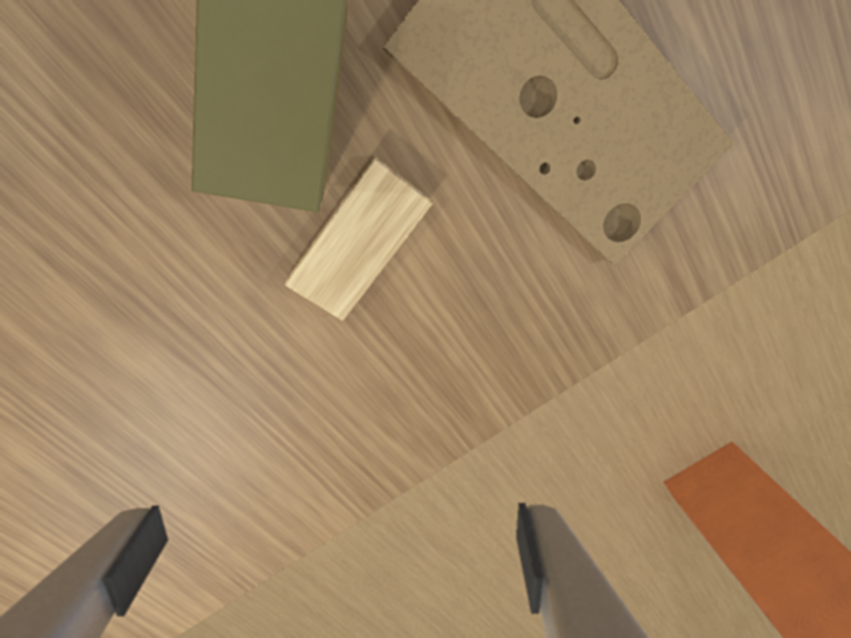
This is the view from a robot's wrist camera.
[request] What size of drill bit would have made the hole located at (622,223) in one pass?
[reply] 0.9 inches
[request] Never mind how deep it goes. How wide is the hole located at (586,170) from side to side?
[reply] 0.5 inches
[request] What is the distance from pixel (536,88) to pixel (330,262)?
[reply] 5.8 inches
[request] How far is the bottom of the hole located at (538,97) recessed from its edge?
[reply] 0.4 inches
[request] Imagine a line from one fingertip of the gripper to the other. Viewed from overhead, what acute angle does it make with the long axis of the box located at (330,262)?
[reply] 51 degrees
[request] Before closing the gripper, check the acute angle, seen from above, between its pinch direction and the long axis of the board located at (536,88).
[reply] 41 degrees
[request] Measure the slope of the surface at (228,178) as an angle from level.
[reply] 0 degrees
